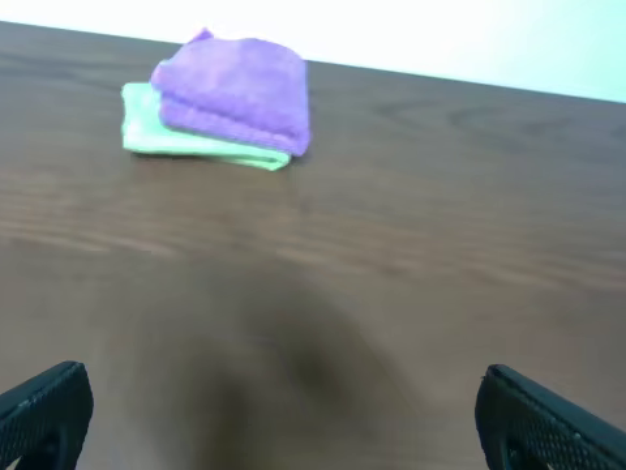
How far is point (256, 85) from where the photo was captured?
39.5 centimetres

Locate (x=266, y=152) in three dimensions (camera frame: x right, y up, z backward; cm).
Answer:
(-4.5, 7.9, -40.1)

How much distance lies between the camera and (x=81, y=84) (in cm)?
45.1

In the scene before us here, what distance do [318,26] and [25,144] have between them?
395 mm

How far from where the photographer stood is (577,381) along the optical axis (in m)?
0.34

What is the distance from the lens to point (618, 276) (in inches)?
16.54

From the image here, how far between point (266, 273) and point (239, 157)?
13.1 cm

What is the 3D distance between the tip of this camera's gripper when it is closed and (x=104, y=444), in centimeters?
20.6

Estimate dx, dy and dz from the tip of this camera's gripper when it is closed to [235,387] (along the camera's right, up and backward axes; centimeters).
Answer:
(-4.4, -6.7, -18.3)

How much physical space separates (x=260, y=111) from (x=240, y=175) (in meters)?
0.06

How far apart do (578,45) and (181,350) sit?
67.1 centimetres

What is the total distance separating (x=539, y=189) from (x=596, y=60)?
30.3 cm

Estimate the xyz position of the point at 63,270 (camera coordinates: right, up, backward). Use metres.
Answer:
(-0.188, -0.027, -0.304)

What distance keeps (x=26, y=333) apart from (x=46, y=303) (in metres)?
0.02

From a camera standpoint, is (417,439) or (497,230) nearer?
(417,439)

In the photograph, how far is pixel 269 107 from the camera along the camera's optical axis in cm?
38.6

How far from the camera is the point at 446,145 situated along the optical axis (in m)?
0.51

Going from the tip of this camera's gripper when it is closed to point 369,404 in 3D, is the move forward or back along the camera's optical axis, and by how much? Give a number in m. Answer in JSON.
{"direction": "forward", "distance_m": 0.196}

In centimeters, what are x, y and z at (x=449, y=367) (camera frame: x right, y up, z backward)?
(10.0, -9.8, -32.1)

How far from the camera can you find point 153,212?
14.04 inches

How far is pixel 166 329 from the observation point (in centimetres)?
29.3

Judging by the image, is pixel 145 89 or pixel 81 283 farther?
pixel 145 89

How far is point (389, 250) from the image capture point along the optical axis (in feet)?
1.26

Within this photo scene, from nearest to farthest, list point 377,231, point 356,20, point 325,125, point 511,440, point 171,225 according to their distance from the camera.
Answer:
point 511,440 < point 171,225 < point 377,231 < point 325,125 < point 356,20

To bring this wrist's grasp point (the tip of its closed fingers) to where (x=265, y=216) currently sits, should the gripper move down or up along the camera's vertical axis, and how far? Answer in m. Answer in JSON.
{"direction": "up", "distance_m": 0.051}

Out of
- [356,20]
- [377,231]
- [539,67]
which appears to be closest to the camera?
[377,231]
